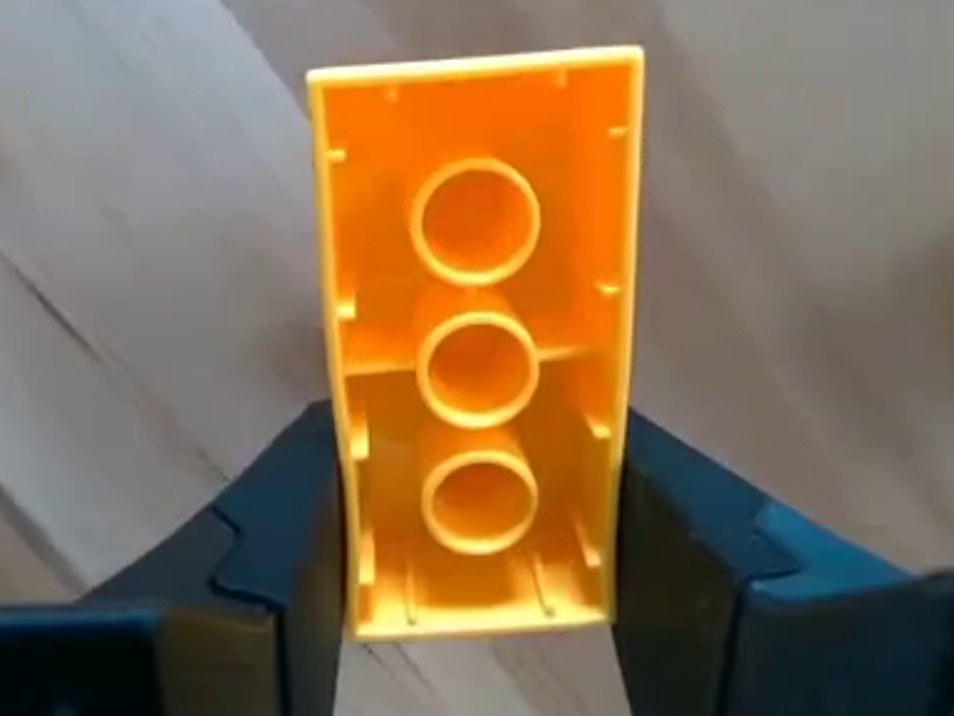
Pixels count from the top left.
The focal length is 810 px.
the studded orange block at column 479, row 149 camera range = 80 mm
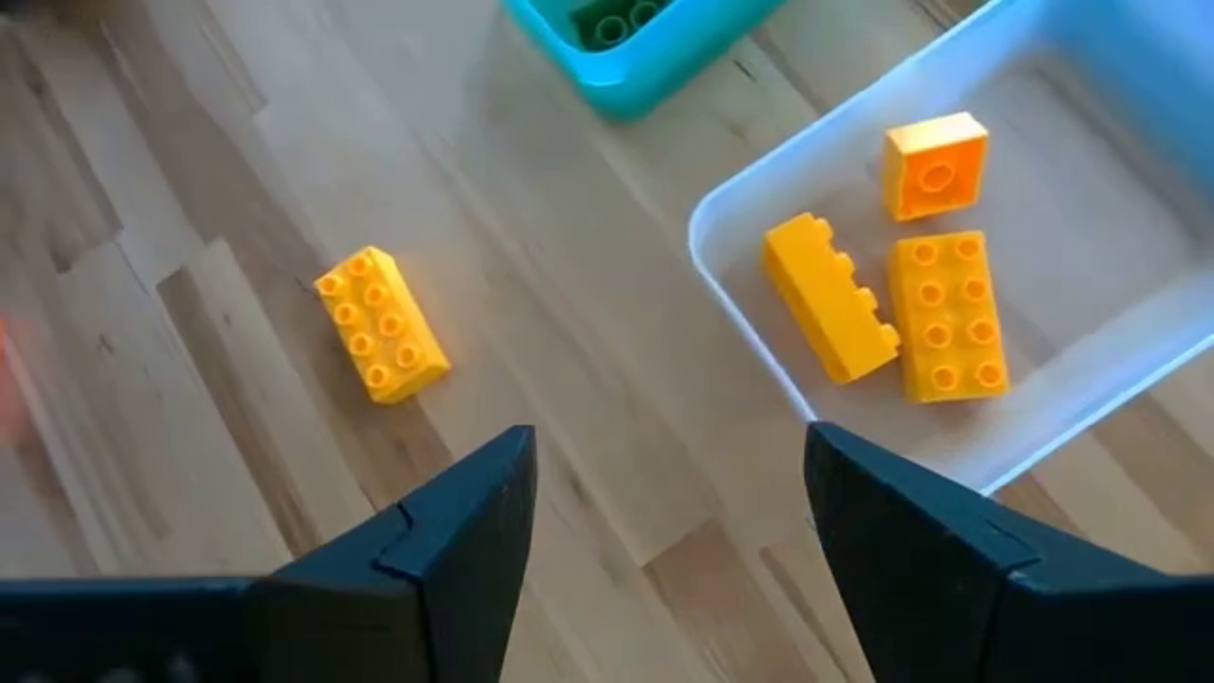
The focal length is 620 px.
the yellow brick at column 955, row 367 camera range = 230 mm
